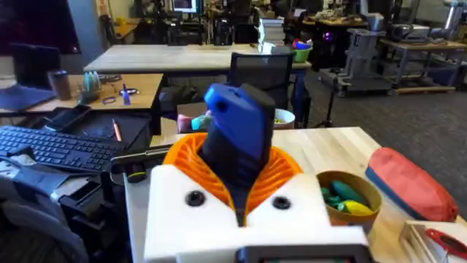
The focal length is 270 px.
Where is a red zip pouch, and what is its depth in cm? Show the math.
Location: (408, 183)
Endpoints: (397, 205), (425, 172)
Apparent span = √((425 - 397)² + (205 - 172)²) = 43 px
Actual span ≈ 10.1 cm
Distance from the camera = focal length · actual span / apparent span = 270 · 10.1 / 43 = 63.4 cm
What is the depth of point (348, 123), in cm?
311.9
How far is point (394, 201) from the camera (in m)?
0.66
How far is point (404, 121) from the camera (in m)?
3.21
